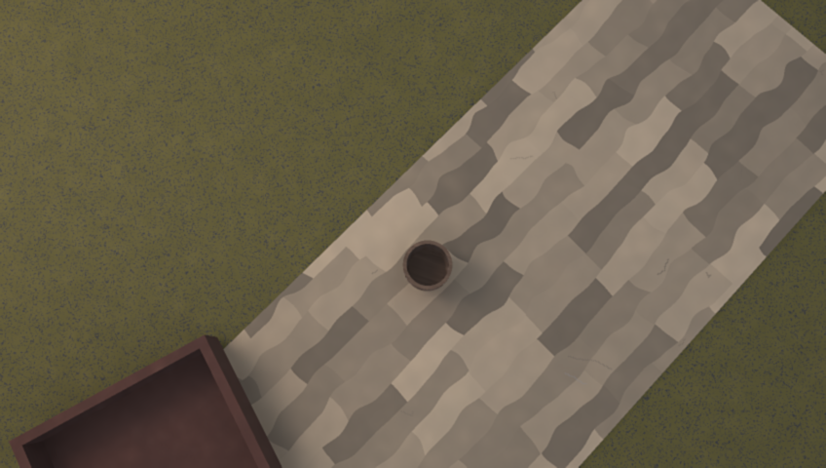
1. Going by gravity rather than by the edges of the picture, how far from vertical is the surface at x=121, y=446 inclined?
90°
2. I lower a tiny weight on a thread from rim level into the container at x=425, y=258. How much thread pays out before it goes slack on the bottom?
0.018 m
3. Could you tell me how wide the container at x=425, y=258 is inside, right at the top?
0.026 m
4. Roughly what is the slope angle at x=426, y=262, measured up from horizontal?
0°
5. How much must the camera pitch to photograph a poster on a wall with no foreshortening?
79°
